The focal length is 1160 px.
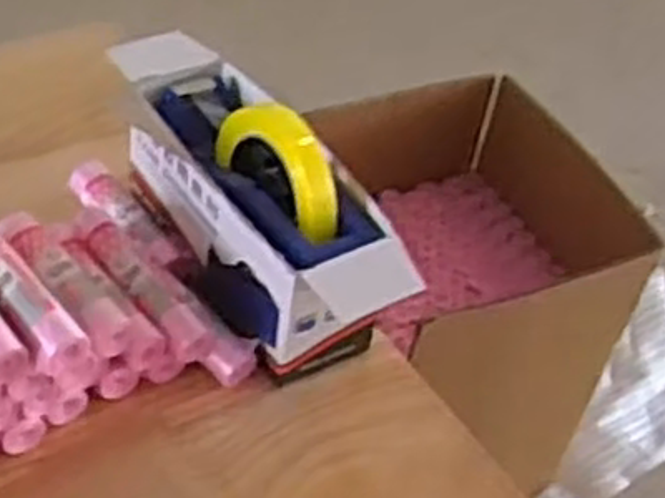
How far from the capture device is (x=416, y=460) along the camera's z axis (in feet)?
2.338

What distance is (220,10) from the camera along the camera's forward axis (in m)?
2.011

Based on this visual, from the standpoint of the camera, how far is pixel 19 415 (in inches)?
26.24

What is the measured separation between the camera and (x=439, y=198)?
4.253ft

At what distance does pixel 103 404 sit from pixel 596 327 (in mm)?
587

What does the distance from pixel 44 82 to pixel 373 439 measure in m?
0.467

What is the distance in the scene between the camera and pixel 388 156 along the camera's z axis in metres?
1.239

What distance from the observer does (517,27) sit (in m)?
2.070

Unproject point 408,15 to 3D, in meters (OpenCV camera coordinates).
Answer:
(0.126, -0.402, 2.078)

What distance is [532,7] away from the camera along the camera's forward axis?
2147mm

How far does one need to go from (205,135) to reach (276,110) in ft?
0.193

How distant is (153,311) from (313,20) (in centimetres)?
138.3

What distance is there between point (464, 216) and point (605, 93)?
692 mm

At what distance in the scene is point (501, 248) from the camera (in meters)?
1.282

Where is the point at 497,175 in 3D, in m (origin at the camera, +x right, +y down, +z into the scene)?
(0.180, -0.080, 1.326)

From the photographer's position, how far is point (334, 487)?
69.6 cm

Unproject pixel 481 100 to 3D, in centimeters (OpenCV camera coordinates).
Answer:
(15.7, -15.8, 129.3)

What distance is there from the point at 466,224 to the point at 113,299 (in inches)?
25.13
